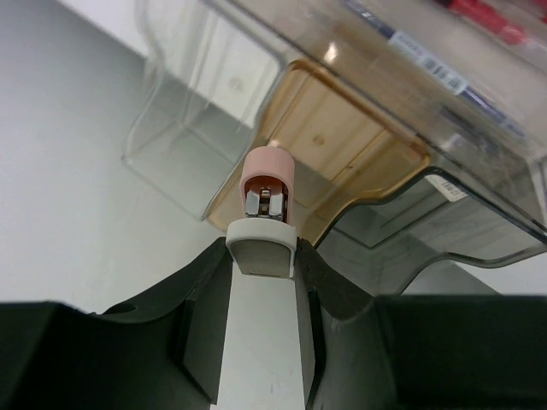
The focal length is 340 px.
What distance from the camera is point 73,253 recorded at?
0.259 meters

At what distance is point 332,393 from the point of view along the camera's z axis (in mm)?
66

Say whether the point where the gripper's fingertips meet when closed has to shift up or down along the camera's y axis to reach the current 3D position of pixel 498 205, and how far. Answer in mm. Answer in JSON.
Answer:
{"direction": "up", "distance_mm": 18}

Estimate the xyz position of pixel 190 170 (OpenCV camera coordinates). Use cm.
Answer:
(-7.3, -2.9, 28.1)

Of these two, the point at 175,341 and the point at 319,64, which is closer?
the point at 175,341

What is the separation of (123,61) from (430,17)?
1.032 feet

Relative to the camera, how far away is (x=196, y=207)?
0.267 m

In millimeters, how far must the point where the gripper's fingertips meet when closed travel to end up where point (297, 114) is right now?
128

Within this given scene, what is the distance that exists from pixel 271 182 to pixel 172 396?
0.091 meters

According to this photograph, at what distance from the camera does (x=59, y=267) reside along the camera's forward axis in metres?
0.250

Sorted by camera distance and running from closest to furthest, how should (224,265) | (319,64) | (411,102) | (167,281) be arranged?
1. (167,281)
2. (224,265)
3. (319,64)
4. (411,102)

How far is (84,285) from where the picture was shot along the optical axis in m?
0.252

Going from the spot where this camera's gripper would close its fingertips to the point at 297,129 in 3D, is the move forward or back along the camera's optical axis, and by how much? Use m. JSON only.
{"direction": "forward", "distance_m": 0.103}

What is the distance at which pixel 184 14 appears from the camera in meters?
0.224

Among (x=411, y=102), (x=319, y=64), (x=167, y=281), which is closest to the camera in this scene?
(x=167, y=281)

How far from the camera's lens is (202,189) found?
0.277 meters

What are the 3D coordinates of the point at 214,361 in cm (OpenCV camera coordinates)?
(-2.0, 5.2, 11.0)

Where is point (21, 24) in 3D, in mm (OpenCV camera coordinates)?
(-254, -181, 332)

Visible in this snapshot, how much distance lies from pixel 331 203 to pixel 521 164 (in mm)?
135

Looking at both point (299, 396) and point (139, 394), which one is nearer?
point (139, 394)

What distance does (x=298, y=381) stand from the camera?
11.21 inches

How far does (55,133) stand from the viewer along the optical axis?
0.297 m

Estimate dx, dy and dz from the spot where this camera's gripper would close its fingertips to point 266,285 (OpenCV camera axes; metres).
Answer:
(-0.003, 0.057, 0.163)

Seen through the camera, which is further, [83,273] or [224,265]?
[83,273]

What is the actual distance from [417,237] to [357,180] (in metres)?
0.077

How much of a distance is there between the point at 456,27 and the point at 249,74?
0.129 m

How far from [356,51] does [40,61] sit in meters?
0.309
